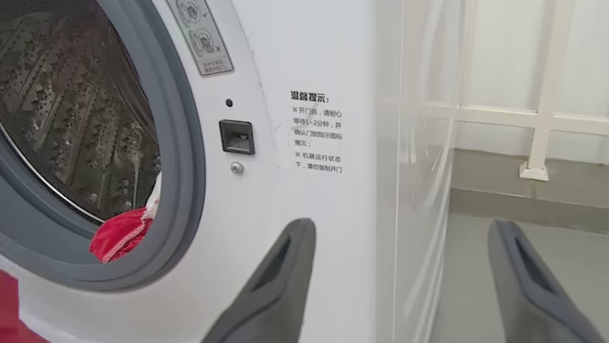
Relative to the camera, the point at [75, 156] sits at a depth of 27 inches.
Depth comparison of the point at [285, 15] and the point at [10, 48]: the farther is the point at [10, 48].
The real-world distance between the point at [10, 48] and the point at [285, 15] is approximately 21 inches.
The camera sees the point at [413, 116] at a depth of 13 inches.
Comparing the point at [27, 115] and the point at [372, 107], the more distant object is the point at [27, 115].
The estimated depth of the point at [327, 67] from the camera is 9 inches.
